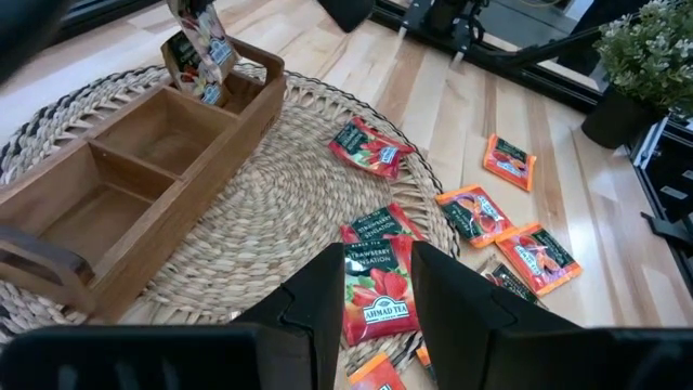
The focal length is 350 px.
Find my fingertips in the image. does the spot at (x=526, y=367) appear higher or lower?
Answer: lower
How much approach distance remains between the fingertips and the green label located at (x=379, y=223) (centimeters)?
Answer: 18.5
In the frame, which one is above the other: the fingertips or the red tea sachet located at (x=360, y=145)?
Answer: the red tea sachet located at (x=360, y=145)
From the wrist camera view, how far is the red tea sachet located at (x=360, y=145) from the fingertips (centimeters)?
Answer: 26.6
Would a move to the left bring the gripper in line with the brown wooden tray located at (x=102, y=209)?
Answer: yes
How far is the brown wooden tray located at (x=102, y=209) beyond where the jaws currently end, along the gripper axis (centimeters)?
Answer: 12.3
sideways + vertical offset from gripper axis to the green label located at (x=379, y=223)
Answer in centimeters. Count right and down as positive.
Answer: [1.6, 7.1]
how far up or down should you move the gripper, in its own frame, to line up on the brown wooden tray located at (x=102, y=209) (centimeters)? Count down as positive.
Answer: 3.3
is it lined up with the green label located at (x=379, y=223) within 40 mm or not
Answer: no
